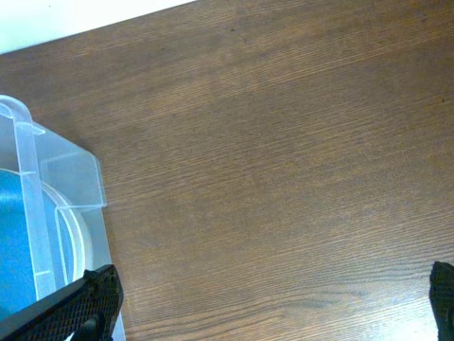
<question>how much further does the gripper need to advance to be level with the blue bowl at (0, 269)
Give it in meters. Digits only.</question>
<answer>0.188</answer>
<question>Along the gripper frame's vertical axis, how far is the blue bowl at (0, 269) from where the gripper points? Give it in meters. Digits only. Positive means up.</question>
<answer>-0.171</answer>
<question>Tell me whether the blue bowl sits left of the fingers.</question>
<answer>Yes</answer>
